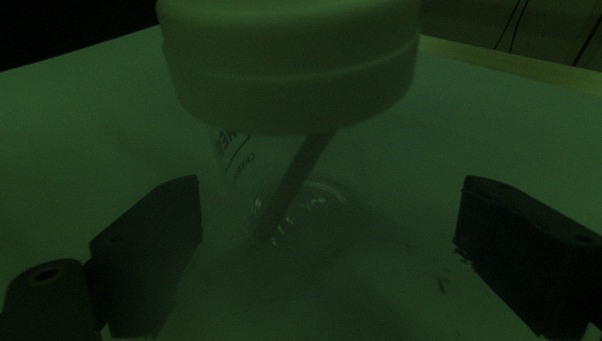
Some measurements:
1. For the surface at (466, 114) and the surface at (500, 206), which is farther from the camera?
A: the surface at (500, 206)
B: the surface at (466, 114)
B
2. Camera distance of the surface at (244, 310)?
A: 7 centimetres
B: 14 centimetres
B
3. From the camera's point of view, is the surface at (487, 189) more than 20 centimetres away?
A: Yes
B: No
B
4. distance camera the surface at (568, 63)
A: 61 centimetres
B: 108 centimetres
B
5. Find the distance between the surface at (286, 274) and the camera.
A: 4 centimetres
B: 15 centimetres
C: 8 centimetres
B
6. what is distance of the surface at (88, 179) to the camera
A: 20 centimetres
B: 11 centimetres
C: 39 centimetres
A
